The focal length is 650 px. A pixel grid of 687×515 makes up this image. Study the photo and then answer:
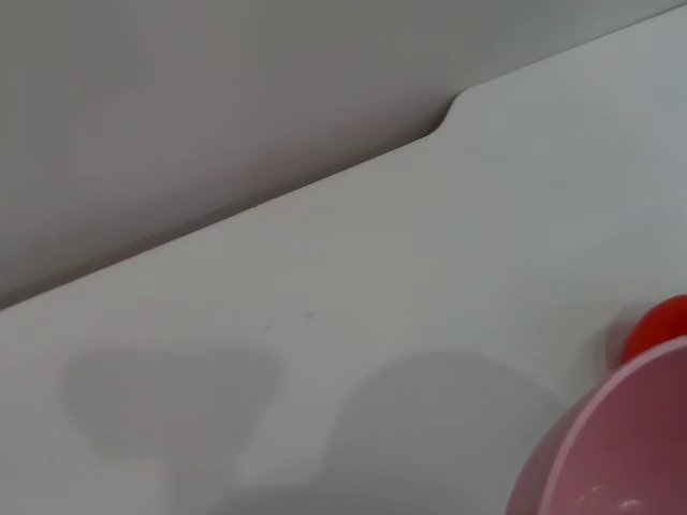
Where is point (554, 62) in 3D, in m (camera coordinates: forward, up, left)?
(0.511, 0.154, -0.169)

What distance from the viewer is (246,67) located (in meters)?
0.34

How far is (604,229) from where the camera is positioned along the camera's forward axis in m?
0.42

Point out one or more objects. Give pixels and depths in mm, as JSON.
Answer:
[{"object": "fruit", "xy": [657, 327], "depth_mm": 350}]

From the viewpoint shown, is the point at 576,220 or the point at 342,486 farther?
the point at 576,220

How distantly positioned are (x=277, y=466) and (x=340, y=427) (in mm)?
37

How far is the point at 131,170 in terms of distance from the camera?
1.168 ft

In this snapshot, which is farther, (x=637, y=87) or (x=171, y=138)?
(x=637, y=87)

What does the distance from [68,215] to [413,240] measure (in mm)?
197

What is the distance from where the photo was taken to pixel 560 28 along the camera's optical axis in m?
0.49

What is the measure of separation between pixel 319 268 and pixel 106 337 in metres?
0.12

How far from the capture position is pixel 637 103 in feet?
1.63

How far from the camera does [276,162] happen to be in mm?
422

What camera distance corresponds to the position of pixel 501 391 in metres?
0.35

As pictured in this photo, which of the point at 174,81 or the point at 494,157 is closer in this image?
the point at 174,81

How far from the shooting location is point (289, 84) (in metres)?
0.37

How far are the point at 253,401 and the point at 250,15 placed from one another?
0.19 m

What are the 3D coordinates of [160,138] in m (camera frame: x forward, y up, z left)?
(0.350, 0.065, 0.094)
